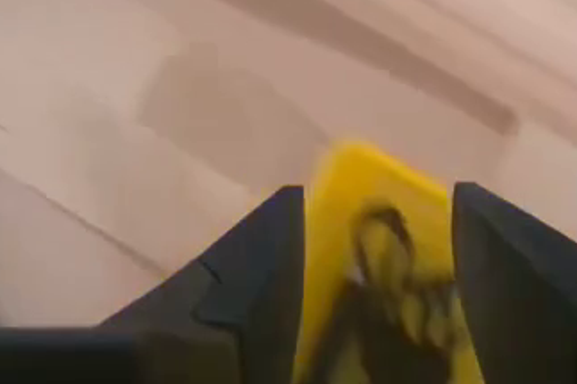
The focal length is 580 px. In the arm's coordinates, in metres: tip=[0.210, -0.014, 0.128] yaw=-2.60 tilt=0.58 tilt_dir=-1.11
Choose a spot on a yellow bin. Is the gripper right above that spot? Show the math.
Yellow bin: at (376, 186)
Spot straight below the gripper: (342, 221)
Offset right in the picture ≈ 0.012 m
Offset up in the picture ≈ 0.012 m
Picture right, in the arm's axes = (cos(yaw), sin(yaw)) = (cos(-2.60), sin(-2.60)) = (-0.857, -0.516)
Picture up, in the arm's axes = (-sin(yaw), cos(yaw)) = (0.516, -0.857)
Move = offset right × picture right + offset up × picture up = 0.012 × (-0.857, -0.516) + 0.012 × (0.516, -0.857) = (-0.004, -0.016) m
New position = tip + move = (0.210, -0.014) + (-0.004, -0.016) = (0.206, -0.030) m
Length of the move = √((-0.004)² + (-0.016)²) = 0.016 m
Lined up (within 0.02 m)? 0.016 < 0.02, so yes
